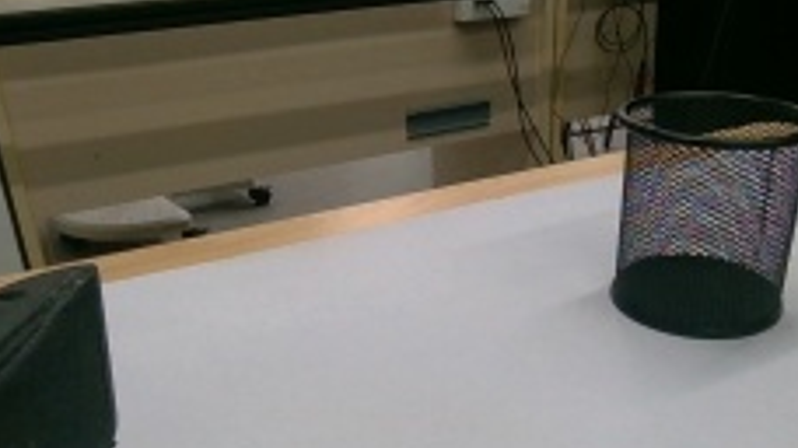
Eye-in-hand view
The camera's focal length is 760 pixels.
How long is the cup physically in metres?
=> ~0.125 meters
